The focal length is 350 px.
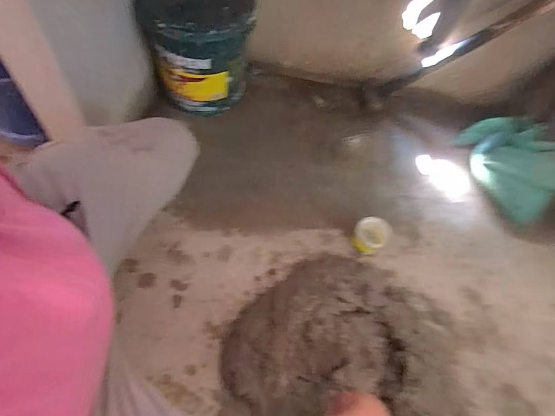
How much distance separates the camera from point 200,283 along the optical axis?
0.843 m

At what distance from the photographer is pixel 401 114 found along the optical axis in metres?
1.242

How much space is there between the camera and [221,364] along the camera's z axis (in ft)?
2.423

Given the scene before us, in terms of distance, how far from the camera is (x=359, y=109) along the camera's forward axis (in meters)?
1.241

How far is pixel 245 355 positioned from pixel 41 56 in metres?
0.748

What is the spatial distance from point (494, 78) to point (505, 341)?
767 millimetres

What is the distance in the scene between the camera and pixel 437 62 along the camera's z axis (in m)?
1.107

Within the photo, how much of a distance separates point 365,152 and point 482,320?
568mm

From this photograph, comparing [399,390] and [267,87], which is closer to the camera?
[399,390]

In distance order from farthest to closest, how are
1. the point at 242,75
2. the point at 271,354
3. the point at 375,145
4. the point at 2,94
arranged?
the point at 375,145, the point at 242,75, the point at 2,94, the point at 271,354

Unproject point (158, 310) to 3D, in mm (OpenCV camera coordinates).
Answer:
(-278, 239, 792)

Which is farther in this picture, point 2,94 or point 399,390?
point 2,94

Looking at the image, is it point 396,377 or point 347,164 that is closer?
point 396,377

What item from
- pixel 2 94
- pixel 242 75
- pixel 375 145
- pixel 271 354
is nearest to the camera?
pixel 271 354

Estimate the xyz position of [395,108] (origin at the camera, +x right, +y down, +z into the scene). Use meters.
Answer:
(0.411, -0.349, 1.246)

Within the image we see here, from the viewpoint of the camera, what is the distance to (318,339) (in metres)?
0.738

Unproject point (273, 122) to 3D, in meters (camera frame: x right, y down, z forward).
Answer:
(-0.018, -0.291, 1.191)

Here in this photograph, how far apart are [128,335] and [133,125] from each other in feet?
1.507

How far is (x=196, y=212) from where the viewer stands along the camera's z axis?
952 millimetres

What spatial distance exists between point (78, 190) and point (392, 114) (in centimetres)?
104.9

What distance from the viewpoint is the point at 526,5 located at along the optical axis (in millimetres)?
946

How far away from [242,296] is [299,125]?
63.1 centimetres

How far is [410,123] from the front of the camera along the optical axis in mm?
1236
